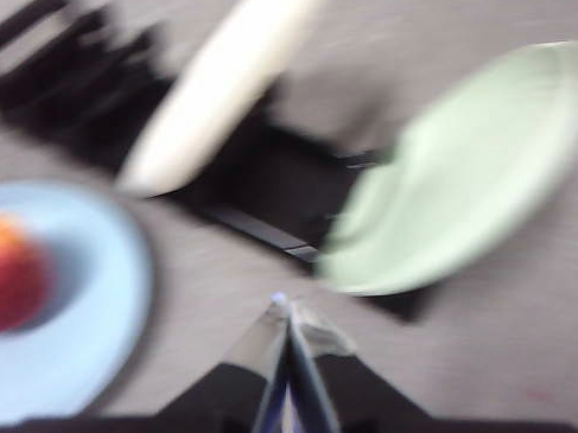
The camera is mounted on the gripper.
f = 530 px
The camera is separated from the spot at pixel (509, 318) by 389 mm.
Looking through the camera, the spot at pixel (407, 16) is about 591 mm away.
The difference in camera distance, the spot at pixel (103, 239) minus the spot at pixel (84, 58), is -72 mm.
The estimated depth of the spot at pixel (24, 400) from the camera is 342 mm.
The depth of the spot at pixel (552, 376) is 365 mm.
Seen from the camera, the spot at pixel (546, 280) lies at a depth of 407 mm.
